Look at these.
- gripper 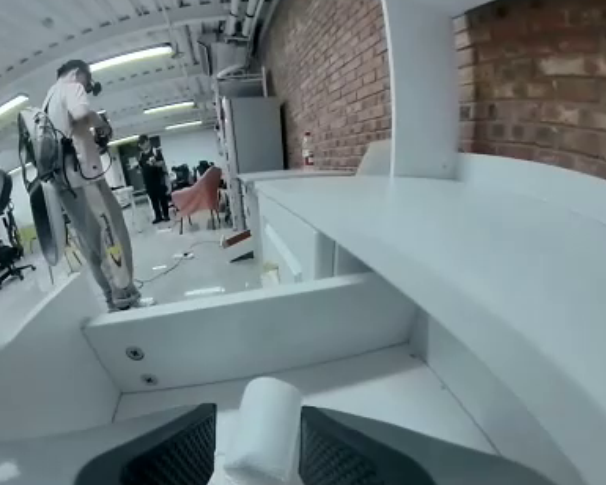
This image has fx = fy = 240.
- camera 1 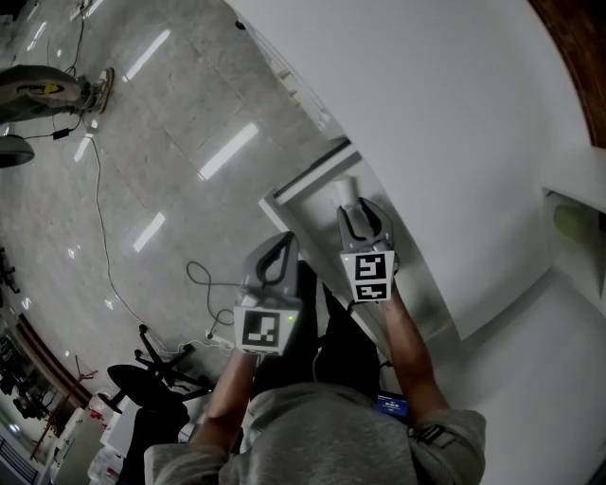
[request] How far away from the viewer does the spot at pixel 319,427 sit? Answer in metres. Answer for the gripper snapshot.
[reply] 0.07
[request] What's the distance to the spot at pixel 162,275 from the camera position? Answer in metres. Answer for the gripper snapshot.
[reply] 1.91
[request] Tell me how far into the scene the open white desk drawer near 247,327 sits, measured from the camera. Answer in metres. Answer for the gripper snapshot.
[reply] 0.16
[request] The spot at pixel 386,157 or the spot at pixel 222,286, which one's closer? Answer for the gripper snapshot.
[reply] spot at pixel 386,157
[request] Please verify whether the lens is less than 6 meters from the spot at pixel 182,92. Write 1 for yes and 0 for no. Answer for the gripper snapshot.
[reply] 1
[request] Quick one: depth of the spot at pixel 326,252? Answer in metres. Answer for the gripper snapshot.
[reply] 0.20
